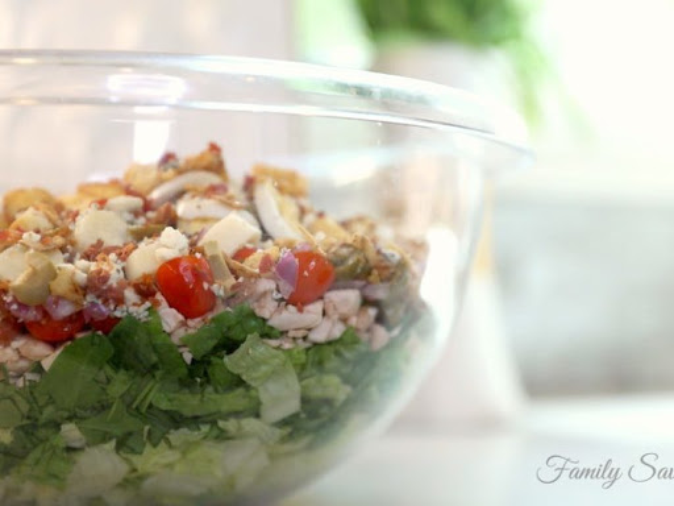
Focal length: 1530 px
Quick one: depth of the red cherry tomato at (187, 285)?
approximately 25 inches
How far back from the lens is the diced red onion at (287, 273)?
approximately 26 inches
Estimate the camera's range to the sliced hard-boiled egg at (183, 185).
approximately 29 inches
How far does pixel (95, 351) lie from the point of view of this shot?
approximately 25 inches
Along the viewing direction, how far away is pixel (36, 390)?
approximately 25 inches
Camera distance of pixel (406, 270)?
approximately 29 inches
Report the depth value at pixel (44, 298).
approximately 25 inches
